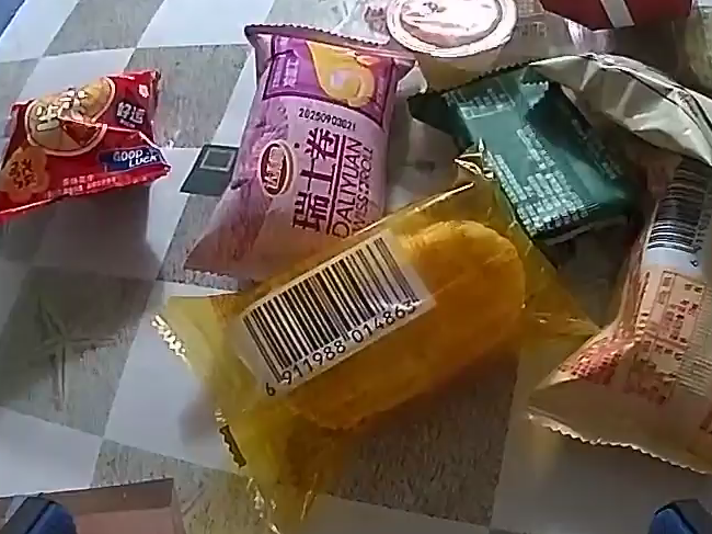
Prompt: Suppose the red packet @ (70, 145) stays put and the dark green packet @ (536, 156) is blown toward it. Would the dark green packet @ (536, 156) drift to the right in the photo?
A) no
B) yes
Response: A

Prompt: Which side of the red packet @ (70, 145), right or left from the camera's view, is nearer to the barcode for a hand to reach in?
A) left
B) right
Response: B

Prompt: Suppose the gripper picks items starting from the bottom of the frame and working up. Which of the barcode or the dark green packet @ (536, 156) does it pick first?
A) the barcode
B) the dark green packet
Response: A

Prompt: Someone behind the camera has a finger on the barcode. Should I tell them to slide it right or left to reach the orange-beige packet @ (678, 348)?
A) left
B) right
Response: B

